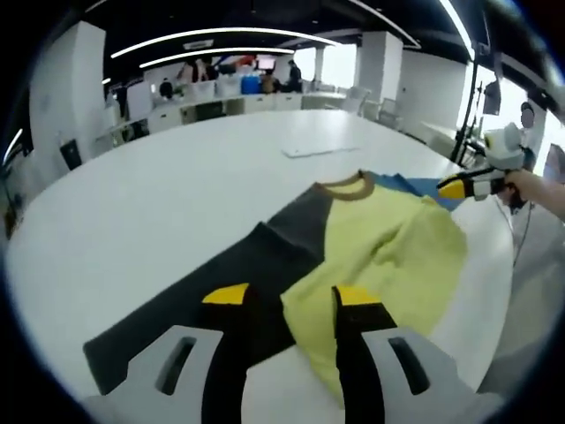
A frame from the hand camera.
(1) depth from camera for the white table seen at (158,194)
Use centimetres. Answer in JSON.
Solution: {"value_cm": 30.2}
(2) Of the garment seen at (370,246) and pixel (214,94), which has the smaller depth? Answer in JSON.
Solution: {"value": "garment seen at (370,246)"}
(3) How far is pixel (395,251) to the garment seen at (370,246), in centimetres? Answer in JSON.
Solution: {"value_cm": 4.0}
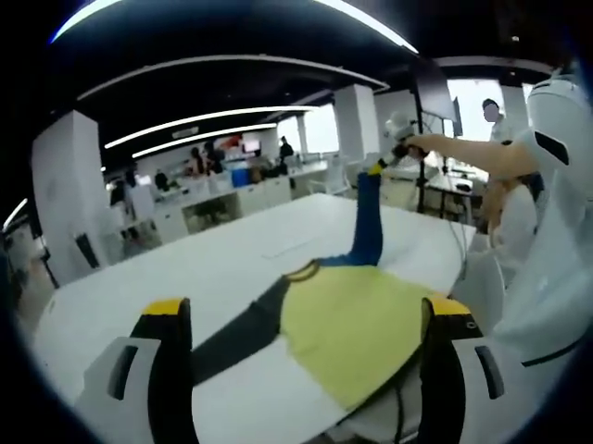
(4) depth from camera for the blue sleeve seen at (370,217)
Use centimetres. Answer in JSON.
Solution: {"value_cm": 56.0}
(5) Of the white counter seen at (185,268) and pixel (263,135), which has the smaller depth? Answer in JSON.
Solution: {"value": "white counter seen at (185,268)"}
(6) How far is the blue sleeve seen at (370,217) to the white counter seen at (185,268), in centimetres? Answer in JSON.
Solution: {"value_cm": 74.8}
